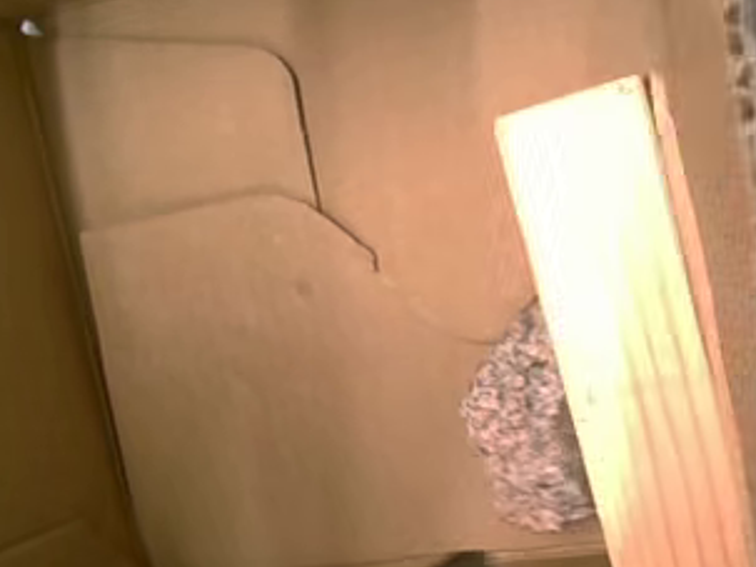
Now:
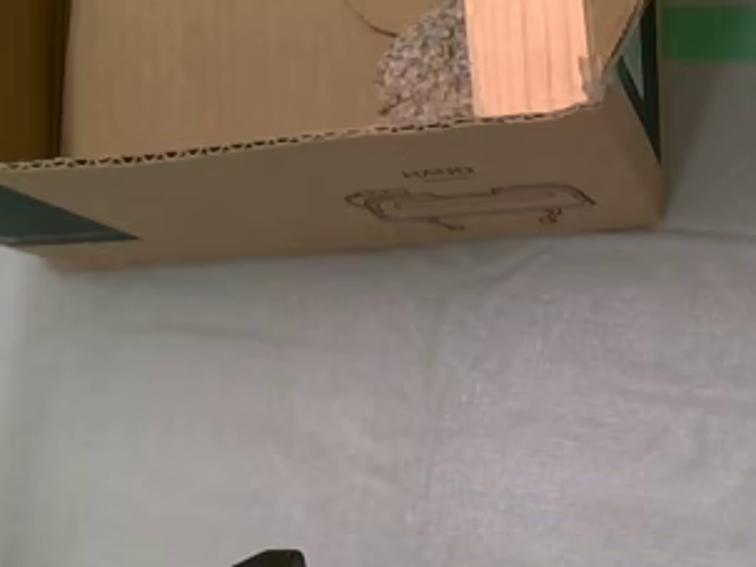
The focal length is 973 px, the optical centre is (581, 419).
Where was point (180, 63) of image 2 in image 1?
[234, 377]
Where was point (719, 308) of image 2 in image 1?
out of view
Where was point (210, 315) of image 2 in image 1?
out of view
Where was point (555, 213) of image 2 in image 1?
out of view
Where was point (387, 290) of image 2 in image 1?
out of view
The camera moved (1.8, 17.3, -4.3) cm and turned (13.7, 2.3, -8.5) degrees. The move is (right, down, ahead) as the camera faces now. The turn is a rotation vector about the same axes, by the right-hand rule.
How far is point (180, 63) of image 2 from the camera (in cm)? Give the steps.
Same point in image 1: (234, 377)
Lens distortion: small
Without the rotation = (234, 377) rotated by (-13.7, -2.3, 8.5) degrees = (178, 557)
Shift in y = 557 - 63 = 494 px
Pixels from centre = 557 - 419 = 138 px
Depth = (focal length × move down - pixels from centre × move ahead) / shift = (973 × 17.3 - 138 × (-4.3)) / 494 = (16832.9 - (-593.4)) / 494 = 17426.3 / 494 = 35.3 cm
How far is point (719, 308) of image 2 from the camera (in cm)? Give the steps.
Same point in image 1: out of view, so can't triangulate
Depth ≈ 30.8 cm
